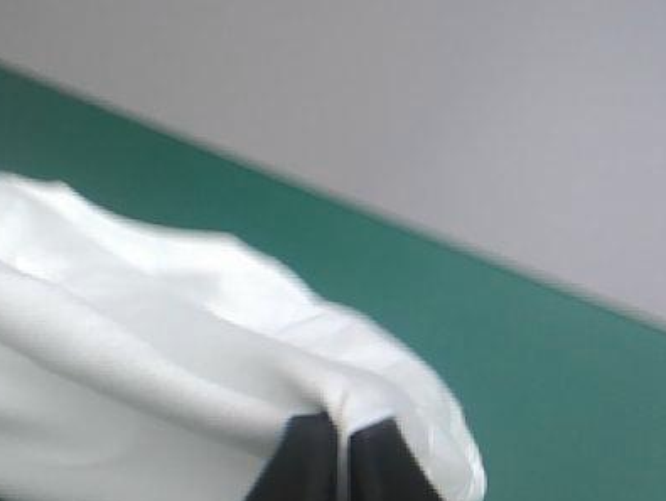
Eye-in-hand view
### Given the spot at (248, 216) and the spot at (575, 402), return the one farther from the camera.
It would be the spot at (248, 216).

### Is the distance from the camera to the spot at (592, 452) greater than the distance to the spot at (599, 75)? Write 1 for yes and 0 for no.
0

### depth from camera for the spot at (326, 140)
It's 59 centimeters away.

### Give me the depth of the spot at (378, 265).
I'd estimate 51 centimeters.

### At what distance from the camera does the spot at (451, 274) appear?
That's 51 centimeters.

